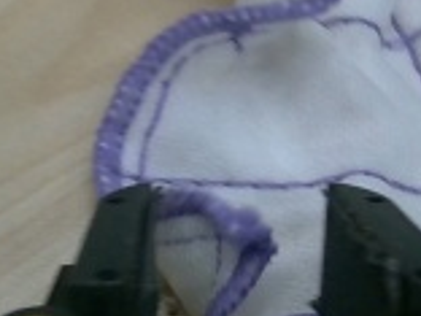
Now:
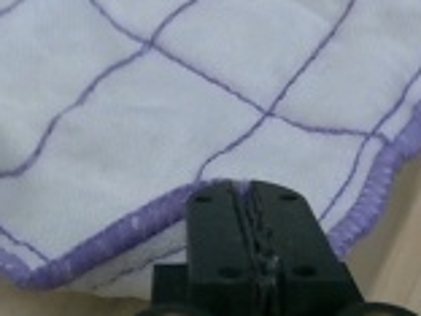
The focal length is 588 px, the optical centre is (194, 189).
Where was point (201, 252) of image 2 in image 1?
on the gripper
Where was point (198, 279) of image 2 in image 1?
on the gripper
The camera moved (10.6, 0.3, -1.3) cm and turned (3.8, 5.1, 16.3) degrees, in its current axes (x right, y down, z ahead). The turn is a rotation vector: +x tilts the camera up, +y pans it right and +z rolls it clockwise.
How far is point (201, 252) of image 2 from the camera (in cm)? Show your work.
Match in image 1: it moves with the camera, so can't triangulate
Depth by eye ~ 8.4 cm
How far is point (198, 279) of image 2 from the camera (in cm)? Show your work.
Match in image 1: it moves with the camera, so can't triangulate
Depth by eye ~ 7.8 cm
